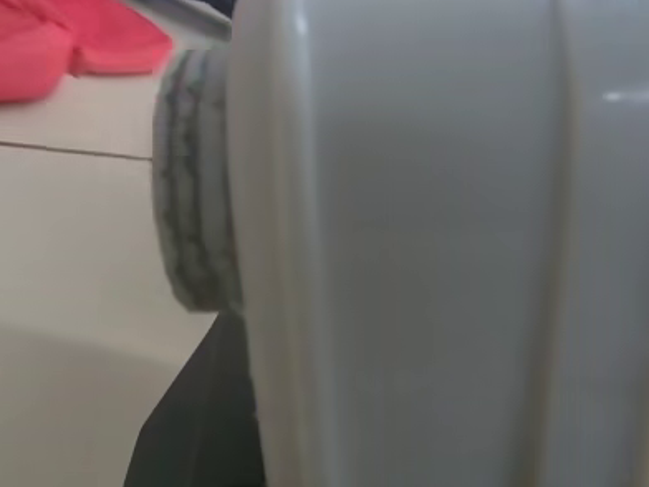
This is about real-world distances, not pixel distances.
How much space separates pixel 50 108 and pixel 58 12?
0.296ft

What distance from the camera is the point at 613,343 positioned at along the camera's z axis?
2.10 inches

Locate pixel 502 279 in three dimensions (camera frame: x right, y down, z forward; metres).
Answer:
(0.014, 0.003, 0.052)

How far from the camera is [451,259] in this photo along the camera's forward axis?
51mm

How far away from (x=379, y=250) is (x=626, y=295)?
0.066 feet

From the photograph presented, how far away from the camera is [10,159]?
273mm

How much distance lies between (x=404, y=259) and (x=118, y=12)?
0.504 m

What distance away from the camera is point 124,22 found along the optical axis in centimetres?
47.6

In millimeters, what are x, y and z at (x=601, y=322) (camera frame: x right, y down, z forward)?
(22, 6, 53)

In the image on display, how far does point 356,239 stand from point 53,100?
326mm

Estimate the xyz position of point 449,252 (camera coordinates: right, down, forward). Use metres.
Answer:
(0.010, 0.001, 0.051)

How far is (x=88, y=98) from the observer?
0.357 meters

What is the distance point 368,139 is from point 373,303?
0.042ft

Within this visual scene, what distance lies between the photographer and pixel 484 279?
0.170 ft

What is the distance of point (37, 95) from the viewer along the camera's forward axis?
12.52 inches

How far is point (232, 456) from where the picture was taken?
0.061 m

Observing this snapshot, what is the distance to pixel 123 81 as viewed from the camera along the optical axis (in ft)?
1.314
